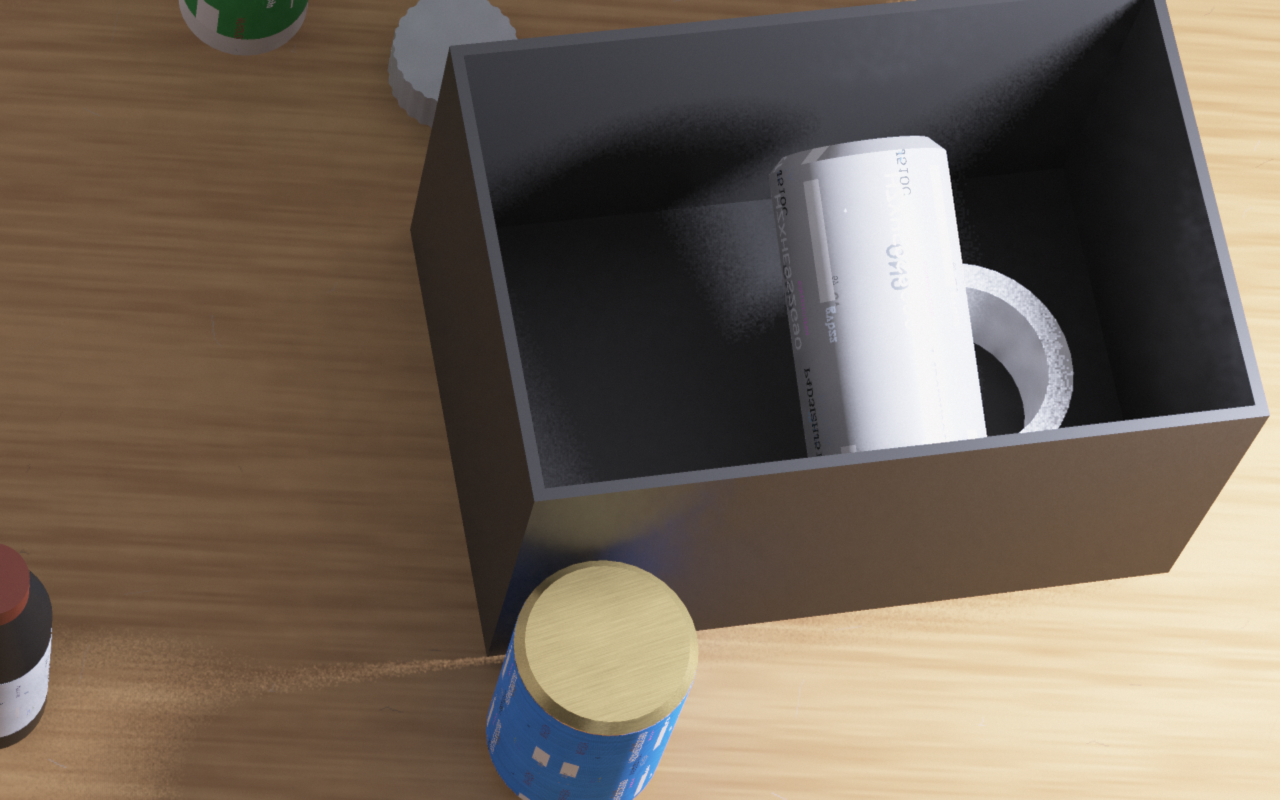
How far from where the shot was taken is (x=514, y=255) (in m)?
2.062

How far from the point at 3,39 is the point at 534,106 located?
26.2 centimetres

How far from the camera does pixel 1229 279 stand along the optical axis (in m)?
1.915

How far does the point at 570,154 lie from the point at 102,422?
22.8 centimetres

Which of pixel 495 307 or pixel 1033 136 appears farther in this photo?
pixel 1033 136

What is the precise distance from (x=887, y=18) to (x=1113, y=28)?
108 mm

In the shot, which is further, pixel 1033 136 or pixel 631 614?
pixel 1033 136

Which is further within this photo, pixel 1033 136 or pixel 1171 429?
pixel 1033 136

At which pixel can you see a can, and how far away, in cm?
[591,684], 187.1 cm

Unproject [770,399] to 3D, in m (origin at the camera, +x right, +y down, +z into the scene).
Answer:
(0.056, 0.000, 2.051)

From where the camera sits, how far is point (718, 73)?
1966mm

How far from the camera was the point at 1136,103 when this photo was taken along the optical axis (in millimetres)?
2002

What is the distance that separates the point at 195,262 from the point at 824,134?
276mm

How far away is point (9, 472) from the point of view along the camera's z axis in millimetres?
1992

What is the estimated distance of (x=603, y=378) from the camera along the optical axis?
204.4 centimetres

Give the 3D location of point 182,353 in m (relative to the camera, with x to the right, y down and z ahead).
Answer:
(-0.195, -0.020, 2.025)

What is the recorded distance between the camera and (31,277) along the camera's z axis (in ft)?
6.658

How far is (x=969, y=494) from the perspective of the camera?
1.914 m
